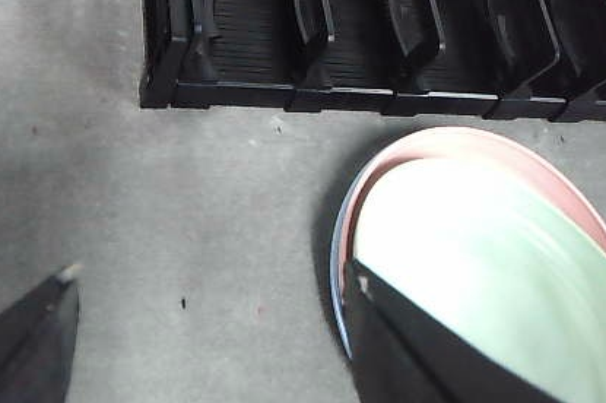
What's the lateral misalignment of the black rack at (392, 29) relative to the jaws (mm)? Should be 116 millimeters right.
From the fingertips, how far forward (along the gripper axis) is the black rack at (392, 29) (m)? Around 0.32 meters forward.
